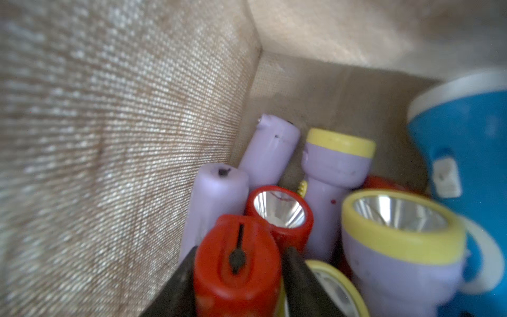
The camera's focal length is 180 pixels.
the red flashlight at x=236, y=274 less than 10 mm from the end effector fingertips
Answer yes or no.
no

